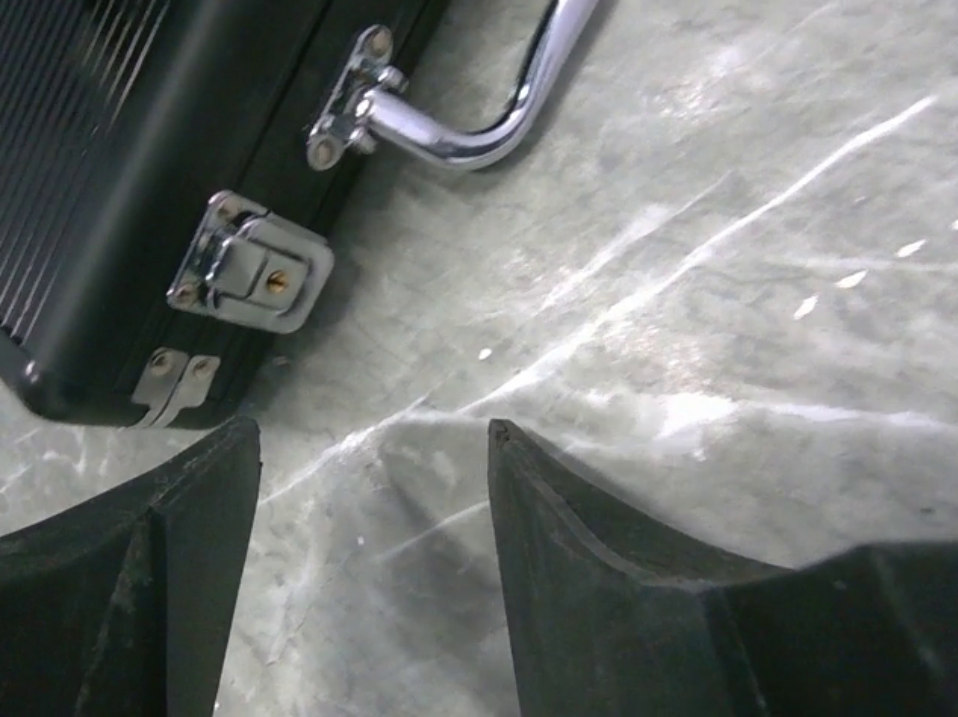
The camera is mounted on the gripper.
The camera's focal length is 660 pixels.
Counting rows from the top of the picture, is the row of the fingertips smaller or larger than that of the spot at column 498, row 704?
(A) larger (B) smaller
(B) smaller
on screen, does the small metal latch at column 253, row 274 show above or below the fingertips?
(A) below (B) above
(B) above
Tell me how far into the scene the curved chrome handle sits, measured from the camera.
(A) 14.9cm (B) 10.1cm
(A) 14.9cm
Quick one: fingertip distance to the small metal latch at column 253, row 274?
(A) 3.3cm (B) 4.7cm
(B) 4.7cm
